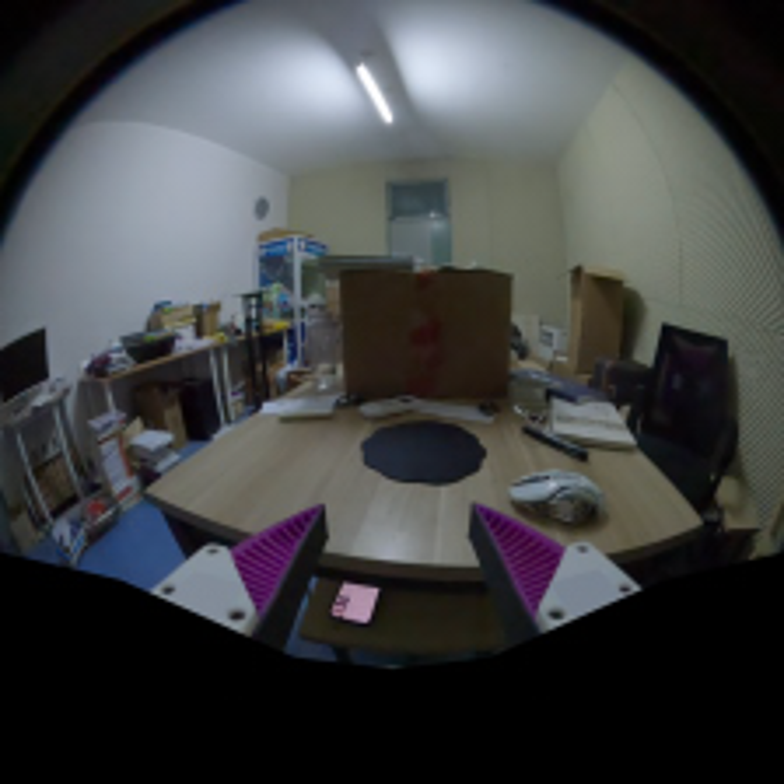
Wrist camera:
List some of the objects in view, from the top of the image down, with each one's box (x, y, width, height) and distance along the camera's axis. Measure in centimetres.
- cardboard box: [567, 266, 56, 108]; 177.3 cm
- cardboard box: [340, 270, 171, 129]; 70.7 cm
- cardboard box: [196, 301, 24, 35]; 232.3 cm
- cardboard box: [147, 304, 49, 28]; 192.1 cm
- black basket: [122, 332, 53, 32]; 165.8 cm
- cardboard box: [133, 382, 53, 66]; 167.0 cm
- open notebook: [550, 399, 87, 49]; 50.5 cm
- black round mat: [364, 420, 122, 66]; 48.0 cm
- black pen: [522, 424, 66, 38]; 46.2 cm
- white computer mouse: [511, 469, 95, 56]; 29.2 cm
- pink sticky note: [332, 581, 50, 42]; 46.8 cm

